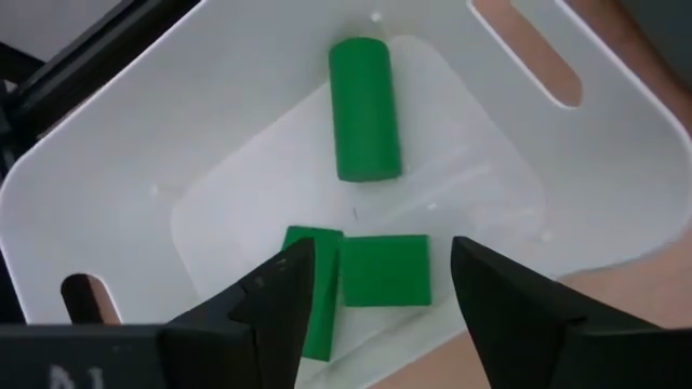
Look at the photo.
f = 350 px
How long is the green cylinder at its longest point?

65 millimeters

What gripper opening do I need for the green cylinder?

29 millimeters

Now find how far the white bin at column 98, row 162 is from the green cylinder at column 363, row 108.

112 millimeters

